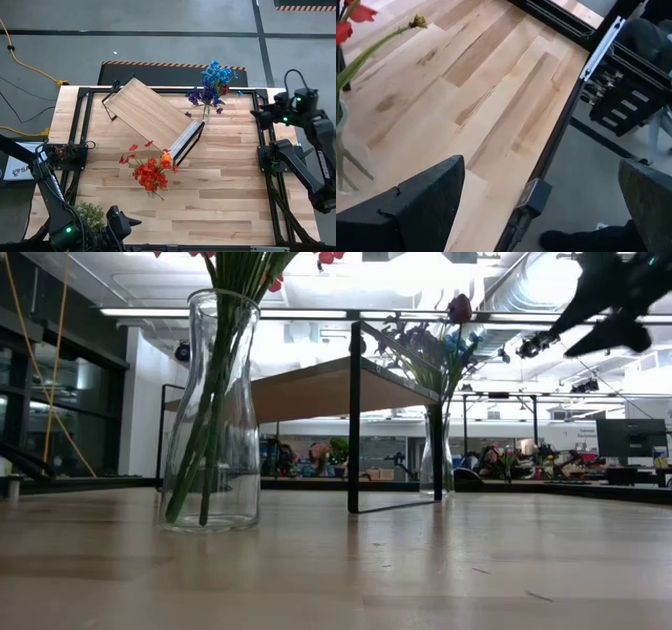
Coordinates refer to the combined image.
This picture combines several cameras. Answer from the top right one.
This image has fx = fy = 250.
<question>Can you tell how far the spot at pixel x=429, y=96 is from the camera? [cm]</question>
<answer>43 cm</answer>
<question>Between the spot at pixel x=403, y=127 and the spot at pixel x=536, y=27, which is further from where the shot was taken?</question>
<answer>the spot at pixel x=536, y=27</answer>
<question>If you measured straight from the spot at pixel x=343, y=144 to the spot at pixel x=403, y=127 with a ruler, what would you get? [cm]</question>
<answer>13 cm</answer>
<question>Need to know if the spot at pixel x=636, y=7 is further from the camera than the spot at pixel x=343, y=144.</question>
<answer>yes</answer>
<question>Which of these is closer to the viewer: the spot at pixel x=420, y=59 or the spot at pixel x=337, y=87?</question>
<answer>the spot at pixel x=337, y=87</answer>
<question>If you stretched a string from the spot at pixel x=429, y=96 straight to the spot at pixel x=420, y=59, how long would it be? [cm]</question>
<answer>8 cm</answer>
